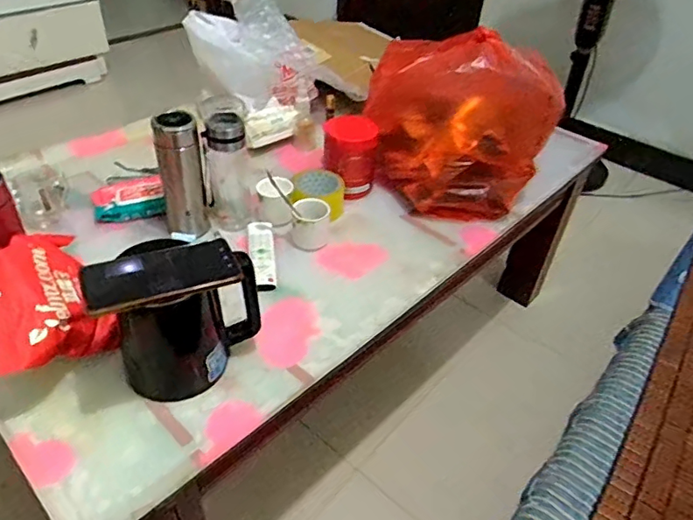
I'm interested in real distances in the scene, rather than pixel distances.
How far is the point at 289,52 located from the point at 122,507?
3.070ft

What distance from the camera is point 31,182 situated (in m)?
0.92

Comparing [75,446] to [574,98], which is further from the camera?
[574,98]

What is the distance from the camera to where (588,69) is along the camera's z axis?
2.06 m

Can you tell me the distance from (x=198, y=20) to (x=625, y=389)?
44.34 inches

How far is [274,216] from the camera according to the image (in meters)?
0.97

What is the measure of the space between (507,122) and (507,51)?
0.17 meters

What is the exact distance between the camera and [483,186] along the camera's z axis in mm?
960

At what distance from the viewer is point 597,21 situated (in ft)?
5.81

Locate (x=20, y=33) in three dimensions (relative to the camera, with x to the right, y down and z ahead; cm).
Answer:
(-135.4, -94.0, 220.5)

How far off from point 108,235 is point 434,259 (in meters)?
0.56

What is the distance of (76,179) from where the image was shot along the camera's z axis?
3.334 ft

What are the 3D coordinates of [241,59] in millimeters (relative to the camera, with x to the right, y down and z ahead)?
(-232, -439, 1166)

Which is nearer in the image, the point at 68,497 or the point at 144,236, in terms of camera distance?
the point at 68,497

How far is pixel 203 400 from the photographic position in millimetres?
677

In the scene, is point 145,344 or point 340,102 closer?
point 145,344

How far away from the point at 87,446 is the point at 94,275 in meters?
0.20

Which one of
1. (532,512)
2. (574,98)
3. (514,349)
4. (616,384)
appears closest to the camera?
(532,512)

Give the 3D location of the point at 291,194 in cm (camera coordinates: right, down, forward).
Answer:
(-9.7, -11.6, 94.4)

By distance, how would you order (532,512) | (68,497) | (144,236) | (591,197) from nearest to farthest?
(68,497) < (532,512) < (144,236) < (591,197)

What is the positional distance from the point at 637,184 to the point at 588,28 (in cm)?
62.7

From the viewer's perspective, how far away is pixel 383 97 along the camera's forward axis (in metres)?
1.05

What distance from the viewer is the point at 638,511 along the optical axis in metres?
0.67
